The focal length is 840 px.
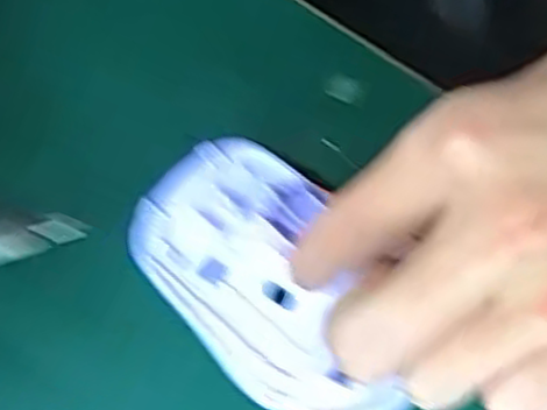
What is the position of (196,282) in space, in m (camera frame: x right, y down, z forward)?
(-0.024, 0.024, 0.270)

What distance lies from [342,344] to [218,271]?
8.3 centimetres

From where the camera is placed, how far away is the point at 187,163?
275mm

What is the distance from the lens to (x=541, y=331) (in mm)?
192

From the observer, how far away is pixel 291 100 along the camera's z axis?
1.113 ft

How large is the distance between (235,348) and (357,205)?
77 millimetres

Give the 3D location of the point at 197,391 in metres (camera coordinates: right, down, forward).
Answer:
(-0.025, 0.062, 0.295)

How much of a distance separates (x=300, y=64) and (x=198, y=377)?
0.423 ft

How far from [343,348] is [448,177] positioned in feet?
0.150

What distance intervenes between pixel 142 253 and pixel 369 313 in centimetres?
10.0

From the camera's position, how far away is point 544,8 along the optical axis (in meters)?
0.379

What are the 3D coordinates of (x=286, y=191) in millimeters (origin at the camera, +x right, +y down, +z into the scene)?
(5, -4, 270)

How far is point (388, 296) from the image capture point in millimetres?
192

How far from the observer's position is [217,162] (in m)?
0.276

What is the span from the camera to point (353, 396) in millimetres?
256

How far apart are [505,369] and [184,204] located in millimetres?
119

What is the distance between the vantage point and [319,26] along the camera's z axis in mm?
341

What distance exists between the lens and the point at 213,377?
29.6cm
